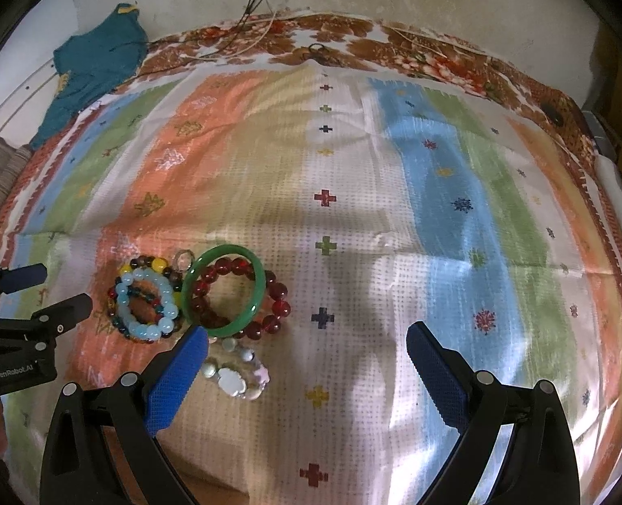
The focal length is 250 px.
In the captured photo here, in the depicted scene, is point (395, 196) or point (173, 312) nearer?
point (173, 312)

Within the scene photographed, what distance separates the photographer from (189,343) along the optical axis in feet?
0.298

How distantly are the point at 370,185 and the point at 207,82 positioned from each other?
37.8cm

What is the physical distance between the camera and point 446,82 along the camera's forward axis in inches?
16.69

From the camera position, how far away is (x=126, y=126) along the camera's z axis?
12.00 inches

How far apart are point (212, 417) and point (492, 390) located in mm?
168

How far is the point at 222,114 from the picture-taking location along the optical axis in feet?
0.991

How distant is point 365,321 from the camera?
171 mm

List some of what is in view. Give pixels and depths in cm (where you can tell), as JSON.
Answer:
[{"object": "silver ring", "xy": [185, 257]}, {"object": "striped cloth", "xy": [392, 237], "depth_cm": 20.1}, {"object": "dark red bead bracelet", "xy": [277, 307]}, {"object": "multicolour bead bracelet", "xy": [126, 267]}, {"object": "teal garment", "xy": [96, 60]}, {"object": "light blue bead bracelet", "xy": [148, 331]}]

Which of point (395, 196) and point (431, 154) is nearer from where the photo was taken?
point (395, 196)

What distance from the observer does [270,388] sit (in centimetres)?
15.1

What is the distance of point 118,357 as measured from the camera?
0.495 feet

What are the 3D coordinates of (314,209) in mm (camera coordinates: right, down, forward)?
(3, -38, 219)

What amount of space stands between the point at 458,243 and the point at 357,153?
143 mm

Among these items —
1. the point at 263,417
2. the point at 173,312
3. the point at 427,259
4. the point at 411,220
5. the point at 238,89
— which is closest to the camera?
the point at 263,417

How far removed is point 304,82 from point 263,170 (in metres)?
0.216

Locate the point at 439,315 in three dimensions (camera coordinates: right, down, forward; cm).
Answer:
(10.1, 4.9, 17.5)

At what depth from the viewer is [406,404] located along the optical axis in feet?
0.468
